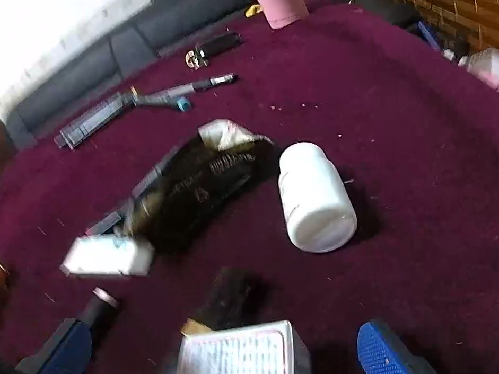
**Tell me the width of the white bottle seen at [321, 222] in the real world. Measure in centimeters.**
The white bottle seen at [321, 222]: about 3.3 cm.

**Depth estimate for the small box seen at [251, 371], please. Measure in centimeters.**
I'd estimate 11.2 cm.

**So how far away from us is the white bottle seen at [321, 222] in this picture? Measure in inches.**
6.0 in.

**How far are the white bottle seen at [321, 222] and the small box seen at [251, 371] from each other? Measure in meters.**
0.079 m

